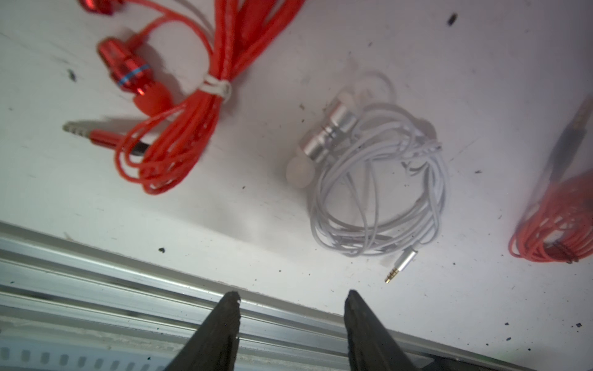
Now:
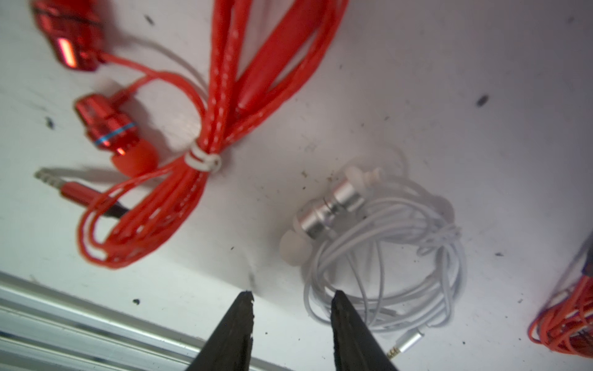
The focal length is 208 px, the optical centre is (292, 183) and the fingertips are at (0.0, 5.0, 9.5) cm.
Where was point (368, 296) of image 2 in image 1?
[367, 225]
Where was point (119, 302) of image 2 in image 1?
[147, 253]
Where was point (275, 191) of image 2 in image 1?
[277, 126]
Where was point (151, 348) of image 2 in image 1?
[178, 296]
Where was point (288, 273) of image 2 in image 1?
[295, 207]
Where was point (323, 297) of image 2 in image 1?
[328, 228]
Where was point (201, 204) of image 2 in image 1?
[216, 134]
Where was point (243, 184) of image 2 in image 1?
[248, 123]
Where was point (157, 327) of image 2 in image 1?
[182, 275]
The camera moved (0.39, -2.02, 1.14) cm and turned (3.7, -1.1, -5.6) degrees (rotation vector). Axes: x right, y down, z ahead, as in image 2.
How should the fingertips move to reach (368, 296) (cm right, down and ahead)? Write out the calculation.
Match in image 1: (367, 225)
Lens distortion: small, but non-square pixels can throw off triangulation
Depth ≈ 11.0 cm
Right of the camera ≈ 4.0 cm
Down from the camera ≈ 5.6 cm
From the fingertips = (right, down, depth) − fingertips = (4.0, 5.6, 11.0) − (0.0, 5.0, 9.5) = (4.0, 0.6, 1.5) cm
Between the fingers? maybe
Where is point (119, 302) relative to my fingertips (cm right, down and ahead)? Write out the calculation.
Match in image 1: (147, 253)
Lens distortion: small
Without the rotation = (147, 253) rotated by (-3.7, 1.1, 5.6) degrees = (143, 253)
Shift in y = 253 − 302 = -49 px
Pixels from centre = 253 − 183 = 70 px
Depth = (focal length × move down − pixels from centre × move ahead) ÷ shift = (208 × (-2.02) − 70 × 1.14) ÷ (-49) = (-420.16 − 79.8) ÷ (-49) = -499.96 ÷ (-49) = 10.2 cm
Right of the camera ≈ -8.5 cm
Down from the camera ≈ 5.5 cm
From the fingertips = (right, down, depth) − fingertips = (-8.5, 5.5, 10.2) − (0.0, 5.0, 9.5) = (-8.5, 0.5, 0.7) cm
Between the fingers? no
